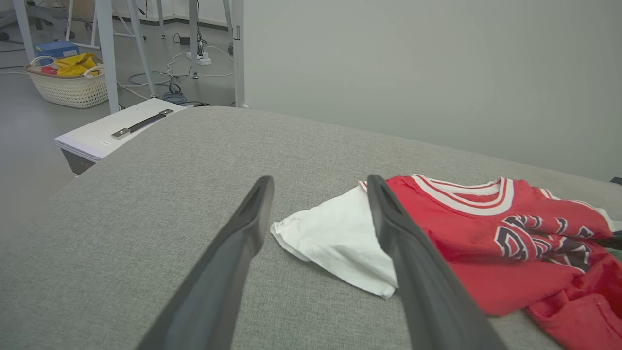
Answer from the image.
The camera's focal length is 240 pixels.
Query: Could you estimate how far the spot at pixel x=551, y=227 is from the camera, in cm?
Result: ~22.4 centimetres.
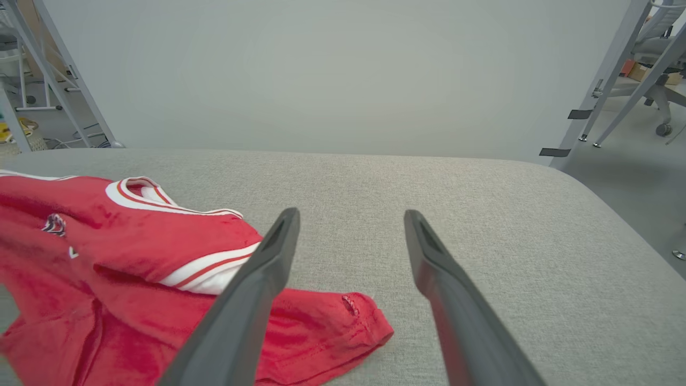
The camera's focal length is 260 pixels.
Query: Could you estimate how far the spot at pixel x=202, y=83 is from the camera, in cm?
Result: ~61.0 centimetres.
